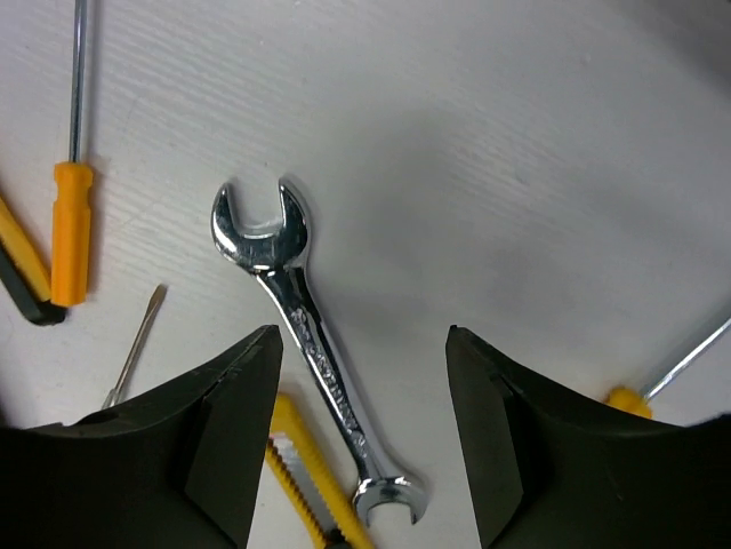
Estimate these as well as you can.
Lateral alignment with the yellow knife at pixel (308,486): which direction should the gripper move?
Left.

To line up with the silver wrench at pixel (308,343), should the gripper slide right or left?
Left.

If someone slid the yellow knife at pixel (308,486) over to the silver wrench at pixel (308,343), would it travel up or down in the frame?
Up.

